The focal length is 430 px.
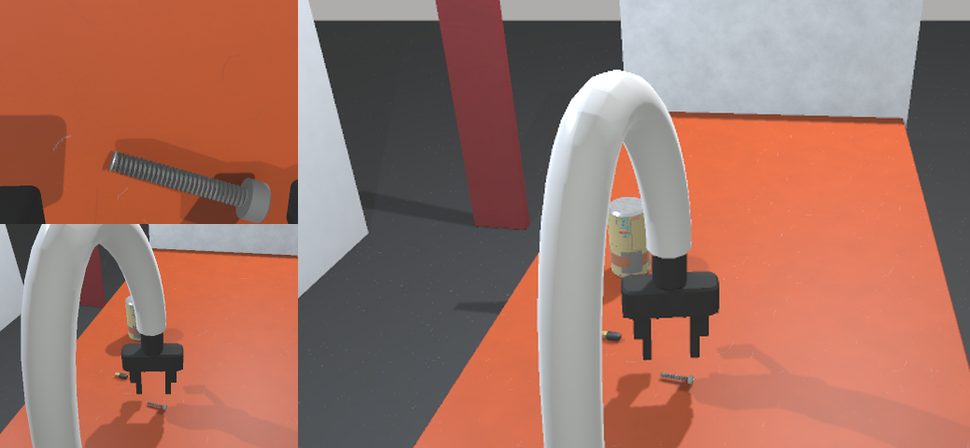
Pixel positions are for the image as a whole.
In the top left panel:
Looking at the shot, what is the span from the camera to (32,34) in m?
0.107

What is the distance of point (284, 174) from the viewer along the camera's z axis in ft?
0.409

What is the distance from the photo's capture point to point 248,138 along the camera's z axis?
11.9 centimetres

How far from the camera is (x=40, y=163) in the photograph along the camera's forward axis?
12.6 centimetres

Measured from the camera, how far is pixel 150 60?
0.357 feet
